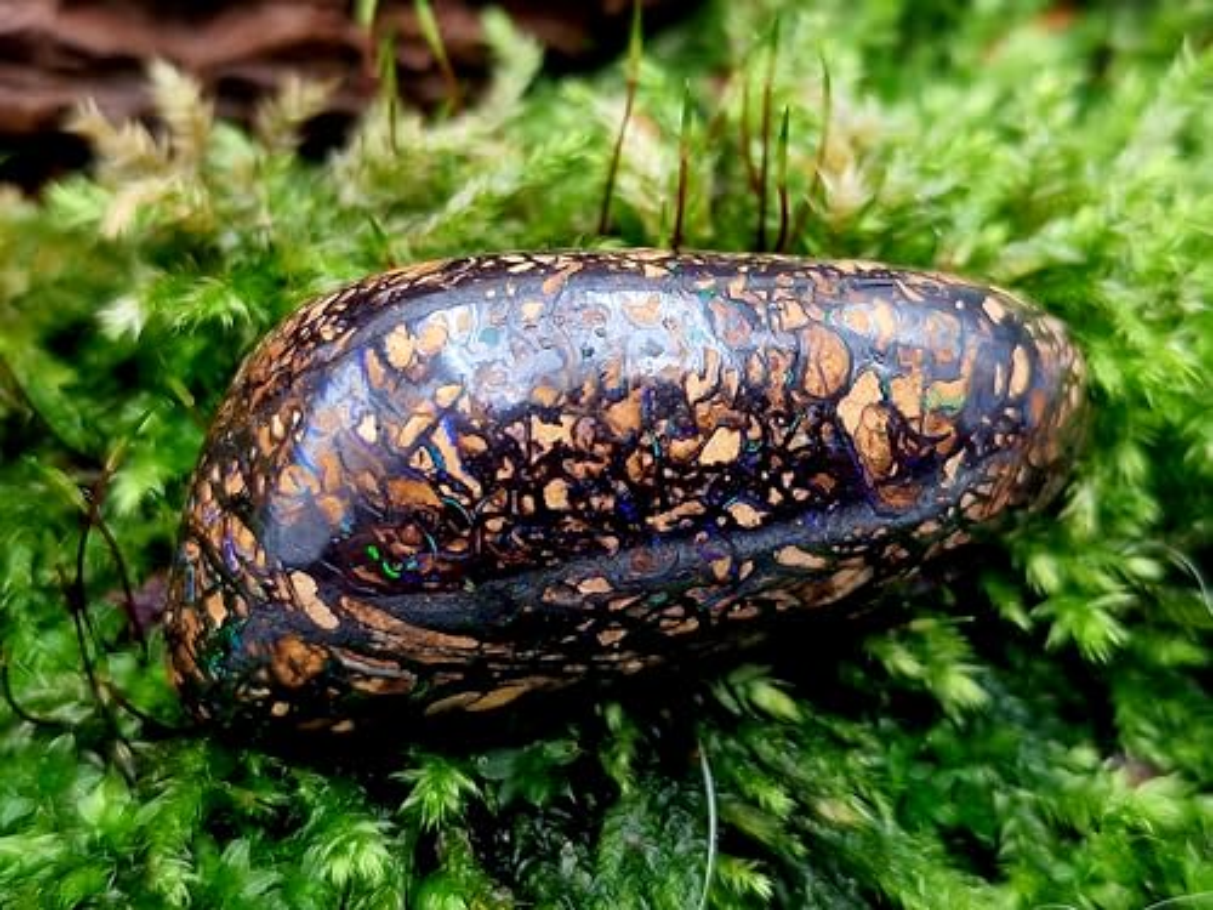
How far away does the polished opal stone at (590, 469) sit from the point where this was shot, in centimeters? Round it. 8 cm, roughly.
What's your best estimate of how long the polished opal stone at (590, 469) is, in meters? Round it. Roughly 0.04 m.
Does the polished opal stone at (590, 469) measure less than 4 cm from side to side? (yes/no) Yes.
